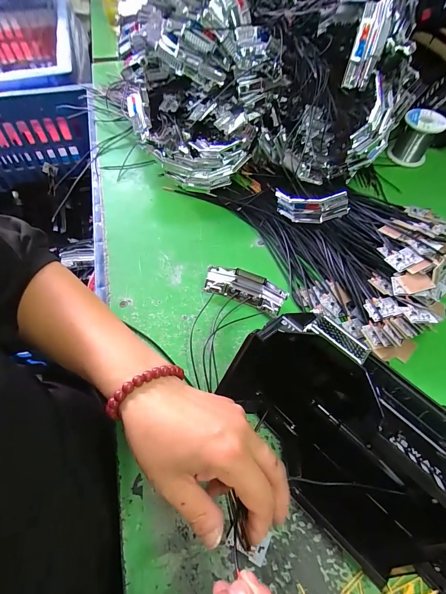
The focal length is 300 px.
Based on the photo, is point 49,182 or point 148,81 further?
point 49,182

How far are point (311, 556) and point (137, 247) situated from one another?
1.275 ft

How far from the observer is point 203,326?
1.145 feet

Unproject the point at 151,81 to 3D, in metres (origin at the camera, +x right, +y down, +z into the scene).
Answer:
(-0.119, -0.354, 0.518)

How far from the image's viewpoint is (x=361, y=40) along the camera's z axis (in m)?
0.407

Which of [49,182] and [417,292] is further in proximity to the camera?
[49,182]

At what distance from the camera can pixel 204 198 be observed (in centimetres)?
46.9

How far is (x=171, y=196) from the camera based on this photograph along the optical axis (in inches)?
18.54

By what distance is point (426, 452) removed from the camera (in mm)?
180

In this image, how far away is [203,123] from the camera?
1.575 ft

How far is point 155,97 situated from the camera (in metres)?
0.519

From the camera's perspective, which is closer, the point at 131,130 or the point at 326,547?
the point at 326,547

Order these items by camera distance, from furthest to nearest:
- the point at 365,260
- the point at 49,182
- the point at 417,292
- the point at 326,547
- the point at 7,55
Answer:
the point at 7,55, the point at 49,182, the point at 365,260, the point at 417,292, the point at 326,547

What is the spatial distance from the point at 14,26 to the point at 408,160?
4.793ft

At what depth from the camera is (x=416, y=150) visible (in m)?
0.521

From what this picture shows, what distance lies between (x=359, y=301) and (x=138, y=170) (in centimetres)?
39.2

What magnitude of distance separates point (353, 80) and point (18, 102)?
27.99 inches

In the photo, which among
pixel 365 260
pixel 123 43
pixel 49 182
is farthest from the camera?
pixel 49 182

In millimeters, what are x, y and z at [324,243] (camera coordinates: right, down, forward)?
(134, -70, 406)

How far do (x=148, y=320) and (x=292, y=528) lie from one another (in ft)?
0.827

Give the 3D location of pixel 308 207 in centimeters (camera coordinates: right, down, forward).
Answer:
(11.2, -11.6, 40.3)

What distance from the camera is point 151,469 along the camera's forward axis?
0.185 metres

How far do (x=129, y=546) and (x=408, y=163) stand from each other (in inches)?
26.02
